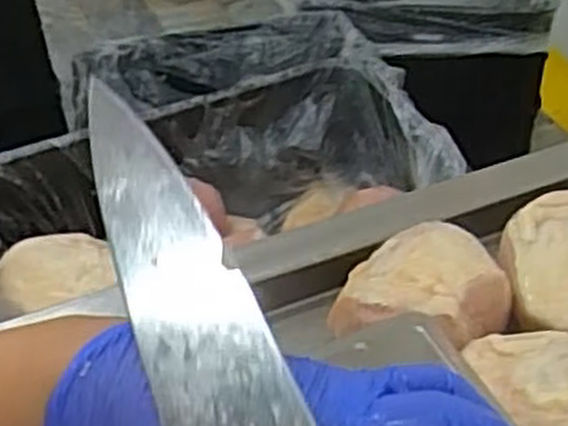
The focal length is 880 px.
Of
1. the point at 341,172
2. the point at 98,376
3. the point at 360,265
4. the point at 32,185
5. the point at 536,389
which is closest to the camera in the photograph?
the point at 98,376

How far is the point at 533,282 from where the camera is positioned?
64.1 centimetres

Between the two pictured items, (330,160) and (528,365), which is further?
(330,160)

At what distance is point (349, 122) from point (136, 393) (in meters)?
0.823

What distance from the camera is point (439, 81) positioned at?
178.8 centimetres

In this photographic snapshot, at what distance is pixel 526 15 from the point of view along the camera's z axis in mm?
1645

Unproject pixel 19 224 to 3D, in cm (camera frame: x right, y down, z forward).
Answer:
(-30.5, 1.2, 103.6)

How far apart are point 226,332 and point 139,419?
0.045 meters

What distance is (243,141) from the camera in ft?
3.561

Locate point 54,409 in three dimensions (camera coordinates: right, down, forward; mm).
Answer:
(-80, 69, 315)

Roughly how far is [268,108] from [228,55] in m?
0.586

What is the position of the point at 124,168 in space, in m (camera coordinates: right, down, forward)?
(-0.054, -0.015, 0.303)

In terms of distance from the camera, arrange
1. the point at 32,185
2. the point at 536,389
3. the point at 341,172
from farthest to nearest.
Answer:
the point at 341,172 > the point at 32,185 > the point at 536,389

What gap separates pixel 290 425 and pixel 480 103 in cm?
160.3

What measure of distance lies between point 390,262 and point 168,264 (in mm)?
352

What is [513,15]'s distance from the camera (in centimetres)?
165.2

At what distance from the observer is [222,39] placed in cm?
165.1

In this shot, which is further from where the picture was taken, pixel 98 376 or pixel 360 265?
pixel 360 265

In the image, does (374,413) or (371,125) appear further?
(371,125)

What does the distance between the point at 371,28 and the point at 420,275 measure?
1.171 meters

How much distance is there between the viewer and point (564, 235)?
0.645m

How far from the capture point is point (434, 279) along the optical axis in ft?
1.951

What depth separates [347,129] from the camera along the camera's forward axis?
3.618 feet
